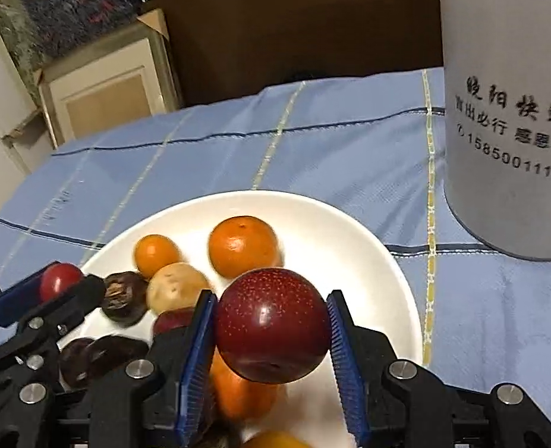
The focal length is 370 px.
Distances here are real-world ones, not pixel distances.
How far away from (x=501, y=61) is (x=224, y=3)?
3.024 ft

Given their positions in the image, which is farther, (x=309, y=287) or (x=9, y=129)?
(x=9, y=129)

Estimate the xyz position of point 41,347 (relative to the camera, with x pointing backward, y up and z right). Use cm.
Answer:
(-11.7, -5.0, -9.1)

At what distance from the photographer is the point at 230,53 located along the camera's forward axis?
0.949 meters

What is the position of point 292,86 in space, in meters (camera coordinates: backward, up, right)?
(-0.445, 0.175, 0.022)

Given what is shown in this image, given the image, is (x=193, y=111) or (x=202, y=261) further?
(x=193, y=111)

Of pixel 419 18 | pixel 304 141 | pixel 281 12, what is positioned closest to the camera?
pixel 304 141

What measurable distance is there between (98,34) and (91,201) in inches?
40.65

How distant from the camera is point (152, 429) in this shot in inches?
2.49

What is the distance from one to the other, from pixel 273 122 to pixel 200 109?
0.461ft

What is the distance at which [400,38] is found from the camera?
81.3cm

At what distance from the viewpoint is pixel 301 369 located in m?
0.109

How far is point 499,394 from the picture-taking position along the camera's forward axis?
0.213ft

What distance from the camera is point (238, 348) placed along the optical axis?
10.4 cm

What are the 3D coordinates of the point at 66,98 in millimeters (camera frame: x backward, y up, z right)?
(-1124, 450, -763)

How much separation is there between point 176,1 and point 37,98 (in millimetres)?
754

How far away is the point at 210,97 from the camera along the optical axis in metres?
1.059

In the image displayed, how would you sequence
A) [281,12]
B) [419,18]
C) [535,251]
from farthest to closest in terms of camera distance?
[281,12] → [419,18] → [535,251]

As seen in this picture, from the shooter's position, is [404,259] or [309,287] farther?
[404,259]

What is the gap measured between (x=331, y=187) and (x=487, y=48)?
17.6 centimetres

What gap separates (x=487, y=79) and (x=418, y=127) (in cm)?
16.8

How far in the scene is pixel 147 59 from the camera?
970mm

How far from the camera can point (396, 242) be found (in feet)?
0.798
